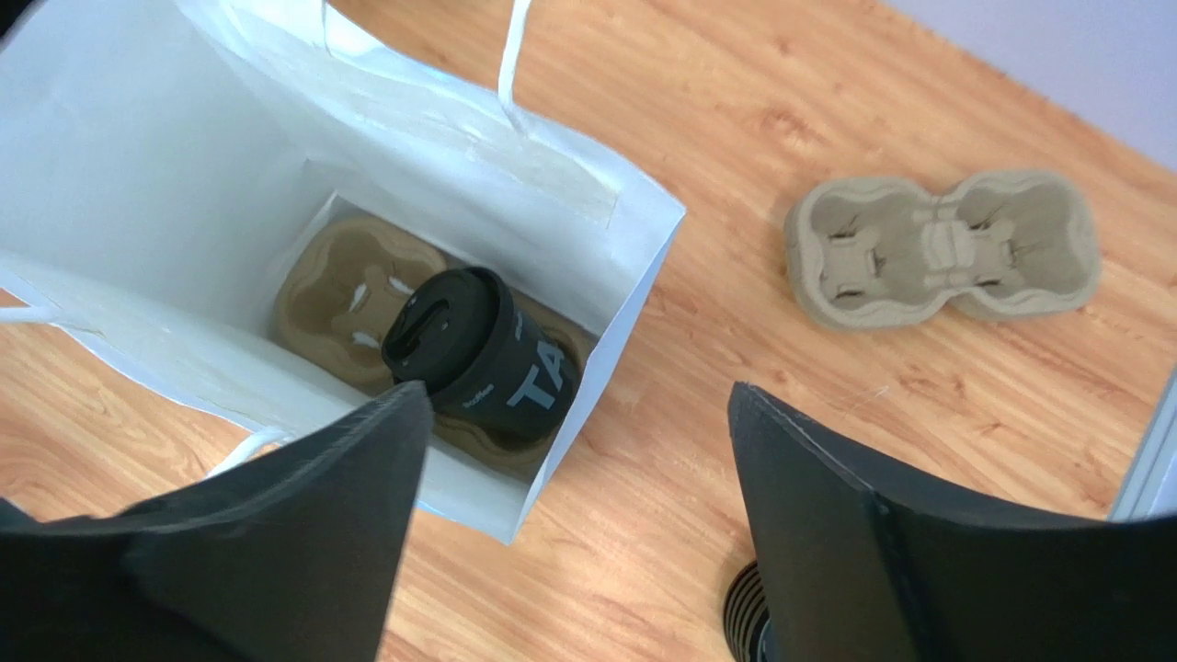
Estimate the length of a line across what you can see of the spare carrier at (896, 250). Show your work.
Physical span ≈ 22.1 cm
Edge pixels: (786, 259), (1096, 236)
Span in the image = √((1096 - 786)² + (259 - 236)²) = 311 px
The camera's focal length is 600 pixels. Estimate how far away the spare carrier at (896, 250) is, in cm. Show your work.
Depth = focal length · physical span / span in the image = 600 · 22.1 / 311 = 42.6 cm
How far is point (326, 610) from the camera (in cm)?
9.2
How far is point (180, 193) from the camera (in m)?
0.274
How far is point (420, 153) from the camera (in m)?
0.254
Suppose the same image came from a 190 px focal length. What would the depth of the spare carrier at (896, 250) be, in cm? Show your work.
Depth = focal length · physical span / span in the image = 190 · 22.1 / 311 = 13.5 cm
